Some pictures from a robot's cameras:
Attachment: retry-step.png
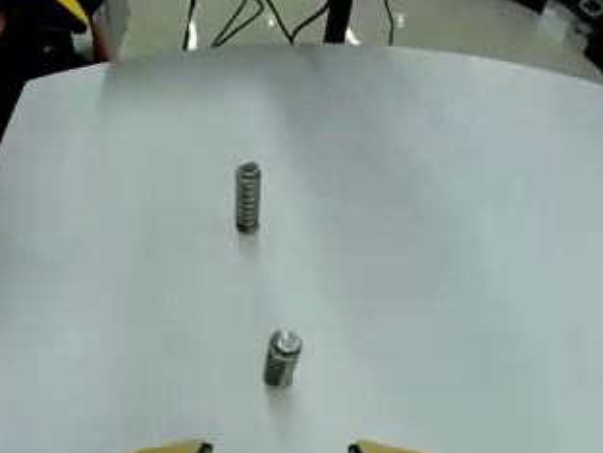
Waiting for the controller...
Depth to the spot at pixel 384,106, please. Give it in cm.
41.1cm
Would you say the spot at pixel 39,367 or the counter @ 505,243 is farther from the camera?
the counter @ 505,243
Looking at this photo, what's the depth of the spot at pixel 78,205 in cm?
28.2cm
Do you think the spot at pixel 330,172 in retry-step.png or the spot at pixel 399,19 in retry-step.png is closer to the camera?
the spot at pixel 330,172 in retry-step.png
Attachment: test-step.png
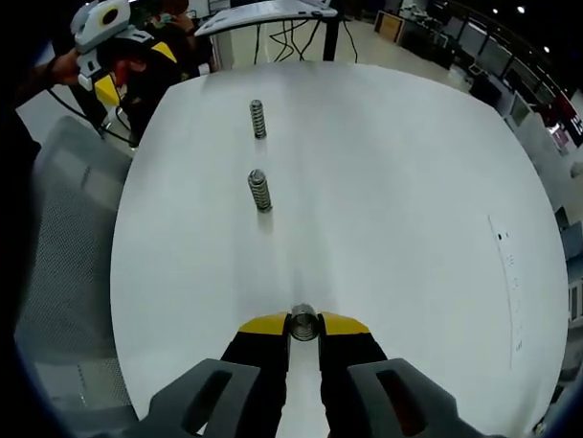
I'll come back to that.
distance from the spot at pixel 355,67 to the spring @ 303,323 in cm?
53.0cm
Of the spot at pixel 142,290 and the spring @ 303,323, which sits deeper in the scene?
the spot at pixel 142,290
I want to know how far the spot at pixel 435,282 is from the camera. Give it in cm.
17.8cm
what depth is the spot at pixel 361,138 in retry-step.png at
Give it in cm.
37.0cm
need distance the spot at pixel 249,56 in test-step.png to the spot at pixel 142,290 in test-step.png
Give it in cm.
293.4cm
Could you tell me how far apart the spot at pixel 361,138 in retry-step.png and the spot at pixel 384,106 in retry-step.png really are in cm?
6.7cm
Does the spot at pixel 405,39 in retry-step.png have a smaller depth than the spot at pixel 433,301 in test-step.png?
no
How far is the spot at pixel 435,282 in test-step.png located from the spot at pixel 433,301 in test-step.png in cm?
2.2cm
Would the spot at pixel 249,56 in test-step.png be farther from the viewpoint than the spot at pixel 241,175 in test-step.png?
yes
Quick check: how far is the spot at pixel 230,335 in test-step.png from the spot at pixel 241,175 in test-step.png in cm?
17.5cm
